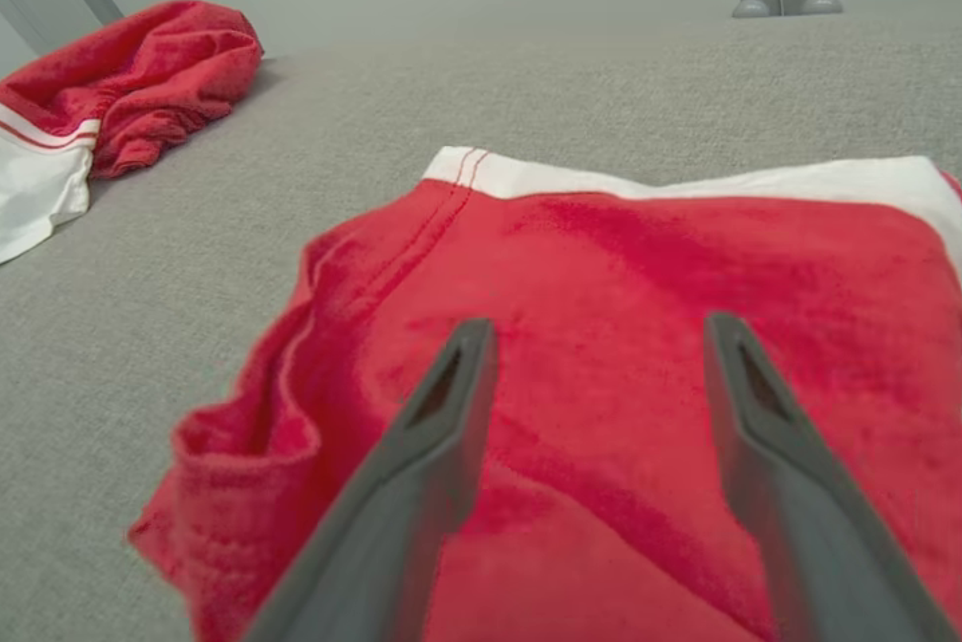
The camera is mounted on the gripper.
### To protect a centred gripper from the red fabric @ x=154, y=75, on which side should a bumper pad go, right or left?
left

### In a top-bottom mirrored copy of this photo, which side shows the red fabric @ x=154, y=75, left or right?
left

